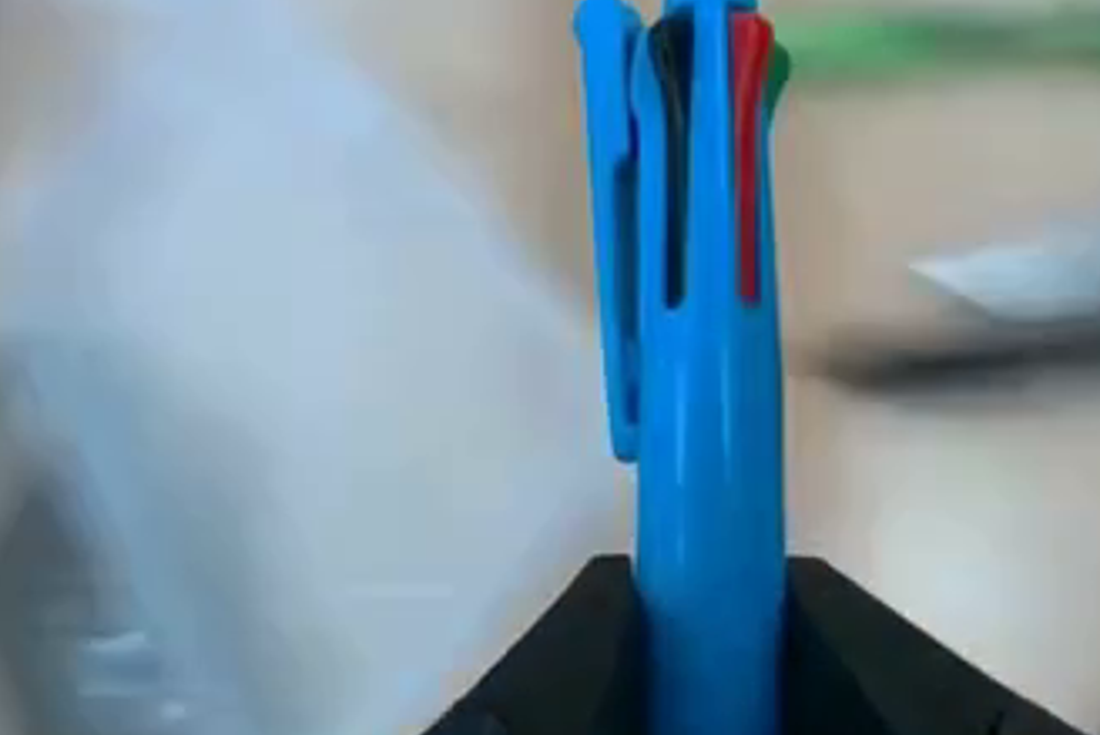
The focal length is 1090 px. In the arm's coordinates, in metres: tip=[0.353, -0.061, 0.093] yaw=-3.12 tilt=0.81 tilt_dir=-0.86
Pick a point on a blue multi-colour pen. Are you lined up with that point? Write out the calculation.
Blue multi-colour pen: pixel (702, 417)
Where the gripper would land if lowered straight down: (995, 648)
Error right in the image: about 0.009 m (measured parallel to the ground, though from here the point appears left of the landing spot)
Error up in the image: about 0.016 m
Image right, in the arm's axes = (cos(yaw), sin(yaw)) = (cos(-3.12), sin(-3.12)) = (-1.000, -0.022)
Image up, in the arm's axes = (-sin(yaw), cos(yaw)) = (0.022, -1.000)
Move = error right * image right + error up * image up = 0.009 * (-1.000, -0.022) + 0.016 * (0.022, -1.000) = (-0.009, -0.016) m
Goal = tip + move = (0.353, -0.061) + (-0.009, -0.016) = (0.344, -0.077) m
Length of the move = sqrt((-0.009)^2 + (-0.016)^2) = 0.018 m
Lined up (within 0.02 m)? 0.018 < 0.02, so yes
